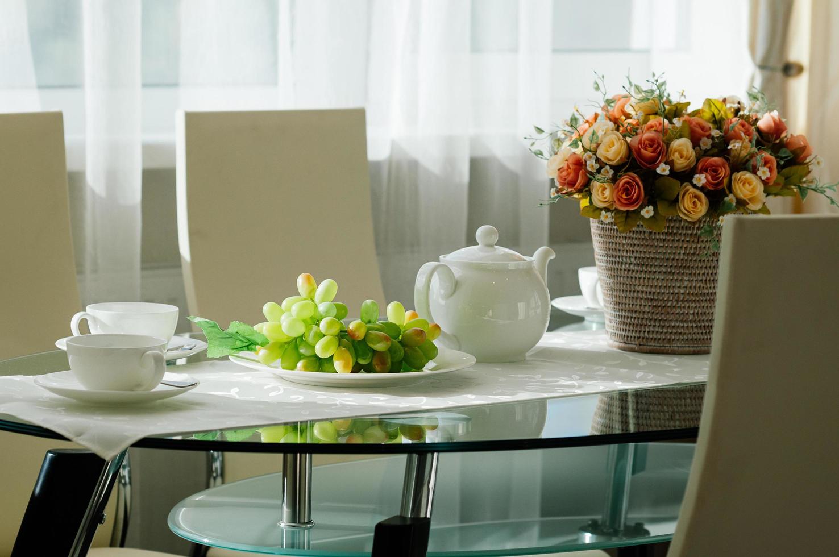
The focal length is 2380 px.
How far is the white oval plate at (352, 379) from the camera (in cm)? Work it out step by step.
Opposite edges: (233, 362), (474, 358)
Actual span ≈ 27.3 cm
Span in pixels = √((474 − 233)² + (362 − 358)²) = 241 px
Depth = focal length × actual span ÷ span in pixels = 2380 × 27.3 ÷ 241 = 269.6 cm
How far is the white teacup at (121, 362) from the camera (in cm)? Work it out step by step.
Opposite edges: (68, 361), (165, 361)
Actual span ≈ 10.5 cm
Span in pixels = 165 − 68 = 97 px
Depth = focal length × actual span ÷ span in pixels = 2380 × 10.5 ÷ 97 = 257.6 cm
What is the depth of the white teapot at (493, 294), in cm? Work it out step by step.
Opposite edges: (413, 295), (550, 295)
Actual span ≈ 16.3 cm
Span in pixels = 550 − 413 = 137 px
Depth = focal length × actual span ÷ span in pixels = 2380 × 16.3 ÷ 137 = 283.2 cm
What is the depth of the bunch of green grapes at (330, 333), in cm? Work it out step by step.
Opposite edges: (263, 313), (437, 350)
Actual span ≈ 20.2 cm
Span in pixels = √((437 − 263)² + (350 − 313)²) = 178 px
Depth = focal length × actual span ÷ span in pixels = 2380 × 20.2 ÷ 178 = 270.1 cm
